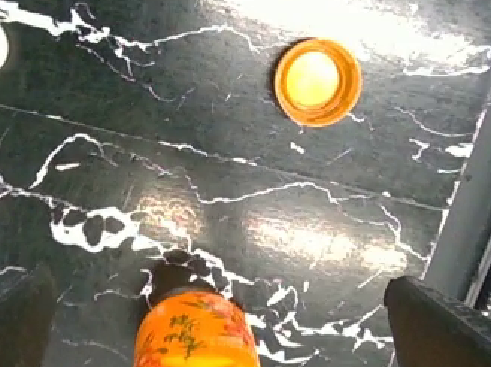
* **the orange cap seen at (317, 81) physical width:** 4.1 cm.
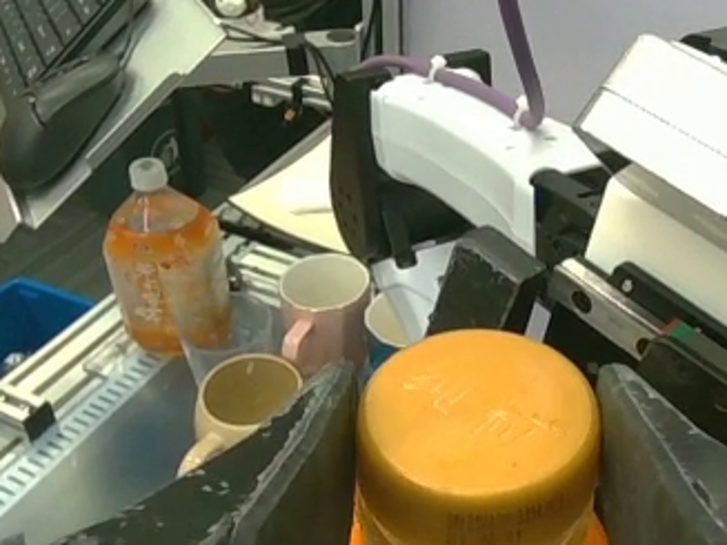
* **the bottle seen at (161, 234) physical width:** 10.2 cm.
